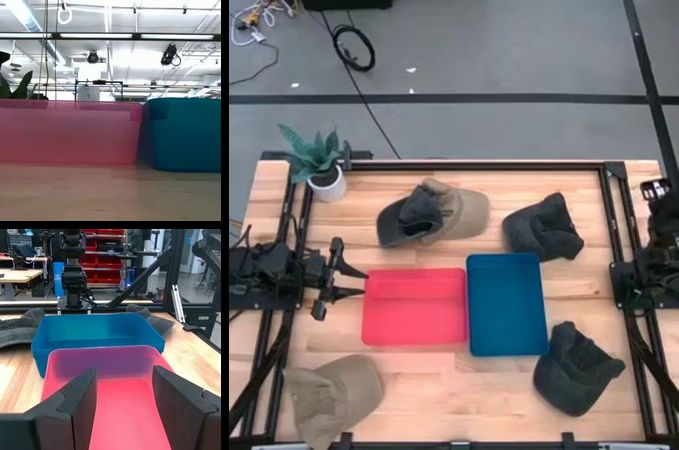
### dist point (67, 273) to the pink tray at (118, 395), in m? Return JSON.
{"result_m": 0.48}

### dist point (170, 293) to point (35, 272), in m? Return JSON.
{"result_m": 1.81}

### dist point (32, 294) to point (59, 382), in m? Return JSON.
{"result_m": 2.20}

